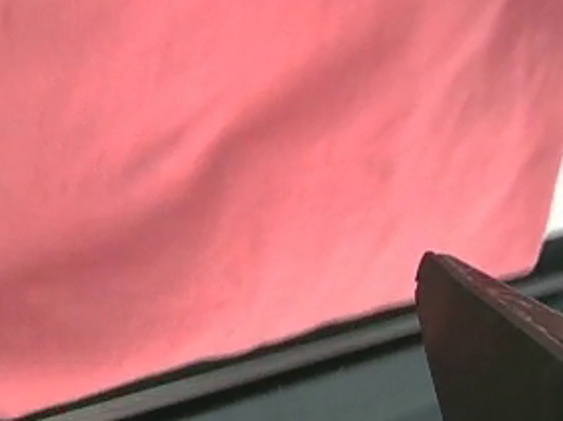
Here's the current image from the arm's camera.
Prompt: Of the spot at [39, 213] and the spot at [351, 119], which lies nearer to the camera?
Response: spot at [39, 213]

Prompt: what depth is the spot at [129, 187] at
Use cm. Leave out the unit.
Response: 24.6

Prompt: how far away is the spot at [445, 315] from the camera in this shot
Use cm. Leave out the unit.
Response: 14.0

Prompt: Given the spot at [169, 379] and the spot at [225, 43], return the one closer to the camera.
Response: spot at [225, 43]

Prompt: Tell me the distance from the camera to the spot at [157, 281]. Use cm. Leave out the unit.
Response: 25.7

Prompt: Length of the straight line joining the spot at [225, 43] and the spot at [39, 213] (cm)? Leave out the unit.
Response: 7.8

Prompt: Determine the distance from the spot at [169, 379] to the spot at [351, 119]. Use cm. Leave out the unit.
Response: 11.7

